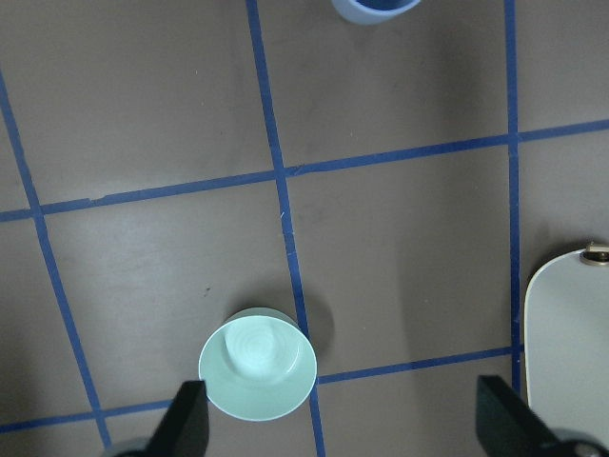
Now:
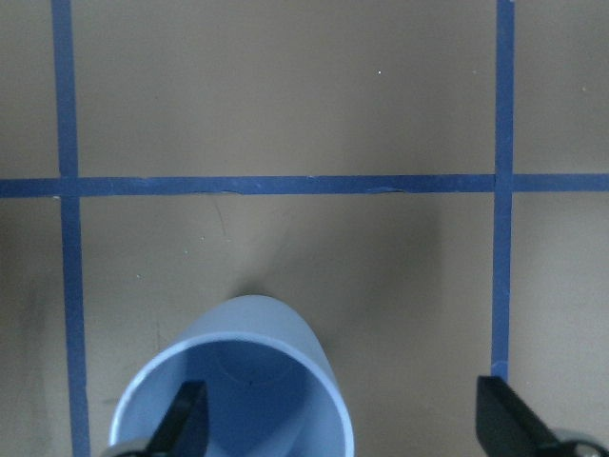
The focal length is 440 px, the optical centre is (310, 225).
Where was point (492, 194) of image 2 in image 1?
out of view
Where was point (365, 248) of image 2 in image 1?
out of view
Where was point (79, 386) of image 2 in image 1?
[257, 34]
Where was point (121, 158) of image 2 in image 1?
out of view
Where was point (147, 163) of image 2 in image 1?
out of view
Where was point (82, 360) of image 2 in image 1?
[257, 17]
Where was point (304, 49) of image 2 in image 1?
out of view
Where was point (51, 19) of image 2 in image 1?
out of view
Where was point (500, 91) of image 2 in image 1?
out of view
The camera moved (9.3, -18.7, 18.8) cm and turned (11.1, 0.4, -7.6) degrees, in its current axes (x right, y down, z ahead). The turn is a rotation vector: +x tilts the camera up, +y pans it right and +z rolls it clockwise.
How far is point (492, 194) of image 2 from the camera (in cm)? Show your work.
In image 1: out of view, so can't triangulate
Depth ≈ 24.1 cm
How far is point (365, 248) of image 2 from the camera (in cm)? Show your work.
In image 1: out of view, so can't triangulate
Depth ≈ 24.0 cm
